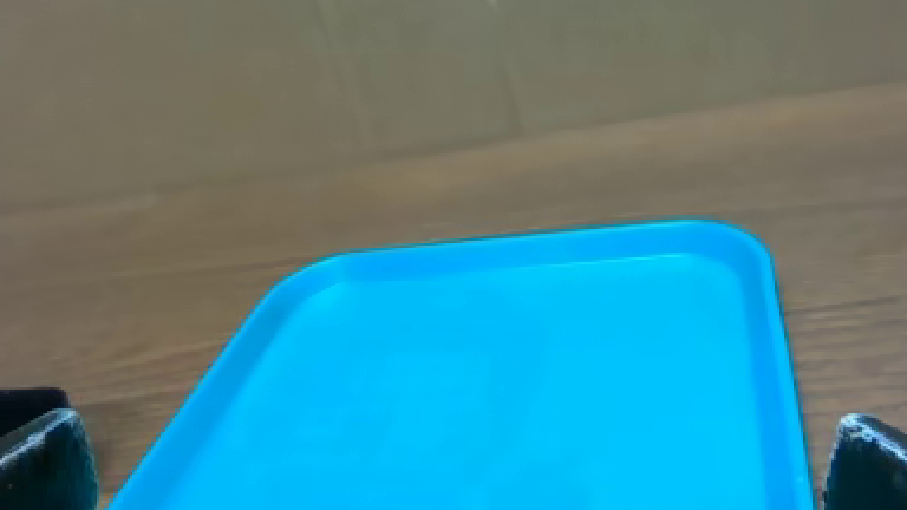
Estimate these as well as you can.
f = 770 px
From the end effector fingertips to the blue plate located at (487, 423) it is 27 cm.
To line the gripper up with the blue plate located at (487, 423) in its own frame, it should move 1 cm right and 18 cm down.
